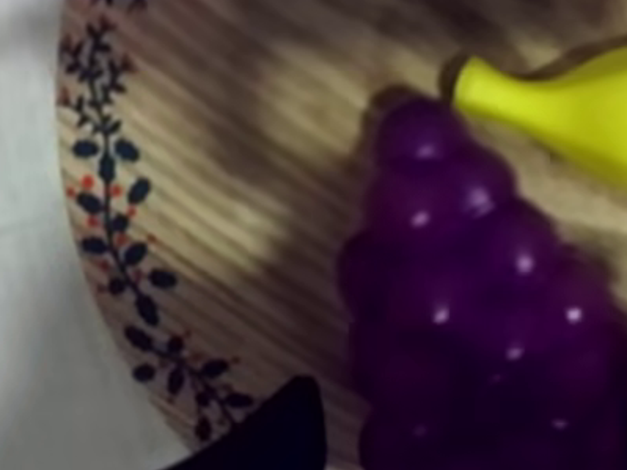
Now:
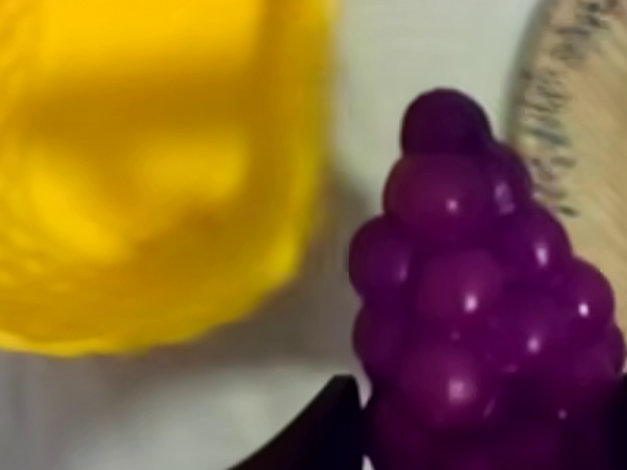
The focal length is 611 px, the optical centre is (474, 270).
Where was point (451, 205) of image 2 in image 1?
moved
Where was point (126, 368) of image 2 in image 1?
out of view
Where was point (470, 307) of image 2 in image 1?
moved
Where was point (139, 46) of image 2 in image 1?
out of view
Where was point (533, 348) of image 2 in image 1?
moved
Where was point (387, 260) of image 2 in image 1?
moved
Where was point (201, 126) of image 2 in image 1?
out of view
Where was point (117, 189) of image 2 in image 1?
out of view
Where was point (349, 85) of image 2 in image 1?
out of view
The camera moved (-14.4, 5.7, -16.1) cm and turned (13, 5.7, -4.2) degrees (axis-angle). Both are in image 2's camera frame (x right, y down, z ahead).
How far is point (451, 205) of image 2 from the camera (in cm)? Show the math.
In image 1: it moved, so can't triangulate
Depth by eye ≈ 12.4 cm
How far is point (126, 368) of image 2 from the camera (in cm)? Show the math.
In image 1: out of view, so can't triangulate
Depth by eye ≈ 27.4 cm
